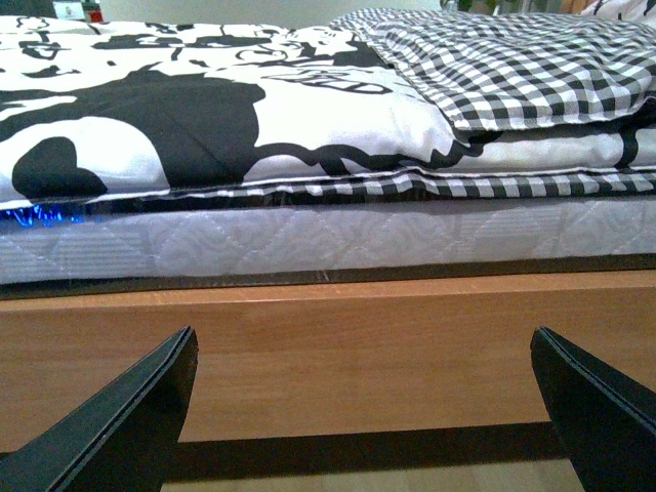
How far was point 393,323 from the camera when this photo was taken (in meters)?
0.31

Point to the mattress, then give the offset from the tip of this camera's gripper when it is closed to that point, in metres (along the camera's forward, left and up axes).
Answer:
[309, 241], offset (0.199, 0.022, 0.029)

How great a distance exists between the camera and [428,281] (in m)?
0.32

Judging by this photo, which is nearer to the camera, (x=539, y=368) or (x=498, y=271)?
(x=539, y=368)

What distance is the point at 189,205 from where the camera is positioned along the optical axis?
273 millimetres

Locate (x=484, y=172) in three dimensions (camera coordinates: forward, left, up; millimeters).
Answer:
(298, -115, 57)

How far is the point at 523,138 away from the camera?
29.7 cm

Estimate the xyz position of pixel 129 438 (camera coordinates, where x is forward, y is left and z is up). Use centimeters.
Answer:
(7.1, 3.5, -3.3)

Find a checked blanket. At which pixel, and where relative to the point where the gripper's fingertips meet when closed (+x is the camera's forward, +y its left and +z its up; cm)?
(514, 73), offset (23.2, -14.5, 16.8)

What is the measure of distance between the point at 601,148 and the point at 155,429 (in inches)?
13.41

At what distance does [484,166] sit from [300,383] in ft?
0.73

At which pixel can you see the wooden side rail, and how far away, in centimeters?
[338,349], 32.3 centimeters

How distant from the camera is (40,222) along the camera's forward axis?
0.26 meters

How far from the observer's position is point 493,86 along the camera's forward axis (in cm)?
32.2

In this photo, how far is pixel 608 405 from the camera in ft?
0.24

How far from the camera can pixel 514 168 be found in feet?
0.98

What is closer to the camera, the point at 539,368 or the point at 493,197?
the point at 539,368

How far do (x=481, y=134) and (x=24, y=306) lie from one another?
13.40 inches

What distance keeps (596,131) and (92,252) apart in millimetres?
377

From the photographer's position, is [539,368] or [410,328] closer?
[539,368]
